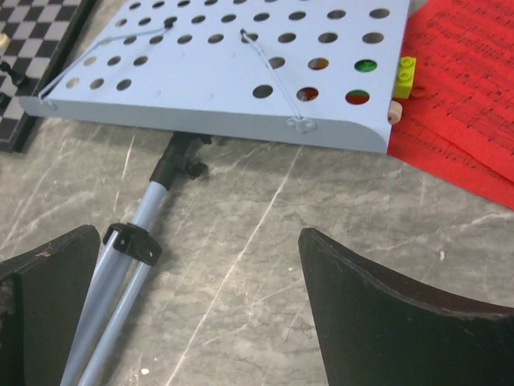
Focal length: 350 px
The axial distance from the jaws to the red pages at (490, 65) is 24 cm.
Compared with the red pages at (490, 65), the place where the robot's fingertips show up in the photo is lower.
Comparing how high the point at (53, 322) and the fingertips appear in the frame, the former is lower.
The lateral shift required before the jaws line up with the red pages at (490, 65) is 29 cm to the right.
